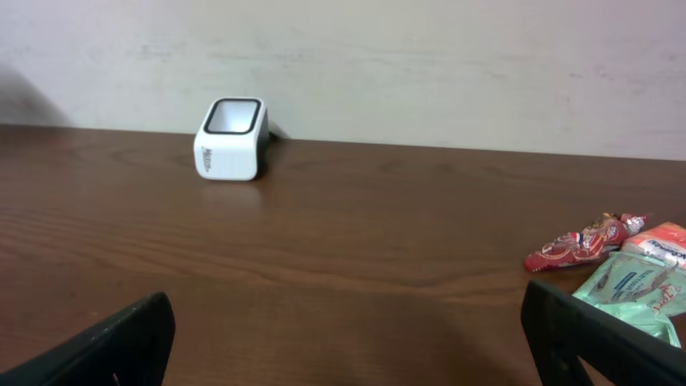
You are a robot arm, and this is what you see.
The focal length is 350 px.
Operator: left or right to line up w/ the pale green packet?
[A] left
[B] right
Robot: B
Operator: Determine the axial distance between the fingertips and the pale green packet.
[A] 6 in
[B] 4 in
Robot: A
